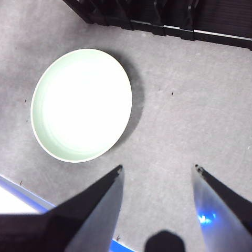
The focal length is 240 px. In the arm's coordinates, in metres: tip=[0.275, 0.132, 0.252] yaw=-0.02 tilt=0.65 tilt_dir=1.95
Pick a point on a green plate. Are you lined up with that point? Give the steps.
Green plate: at (81, 105)
Going straight down, the gripper lands at: (203, 176)
Error right in the image ≈ -0.220 m
Error up in the image ≈ 0.126 m
Image right, in the arm's axes = (cos(yaw), sin(yaw)) = (cos(-0.02), sin(-0.02)) = (1.000, -0.020)
Image up, in the arm's axes = (-sin(yaw), cos(yaw)) = (0.020, 1.000)
Move = error right * image right + error up * image up = -0.220 * (1.000, -0.020) + 0.126 * (0.020, 1.000) = (-0.217, 0.130) m
New position = tip + move = (0.275, 0.132) + (-0.217, 0.130) = (0.058, 0.262) m
Length of the move = sqrt((-0.217)^2 + 0.130^2) = 0.253 m
Lined up (within 0.02 m)? 0.253 >= 0.02, so no
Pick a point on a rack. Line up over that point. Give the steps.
Rack: at (210, 21)
Going straight down, the gripper lands at: (203, 176)
Error right in the image ≈ 0.018 m
Error up in the image ≈ 0.244 m
Image right, in the arm's axes = (cos(yaw), sin(yaw)) = (cos(-0.02), sin(-0.02)) = (1.000, -0.020)
Image up, in the arm's axes = (-sin(yaw), cos(yaw)) = (0.020, 1.000)
Move = error right * image right + error up * image up = 0.018 * (1.000, -0.020) + 0.244 * (0.020, 1.000) = (0.023, 0.244) m
New position = tip + move = (0.275, 0.132) + (0.023, 0.244) = (0.298, 0.376) m
Length of the move = sqrt(0.023^2 + 0.244^2) = 0.245 m
Already lined up (within 0.02 m)? 0.245 >= 0.02, so no
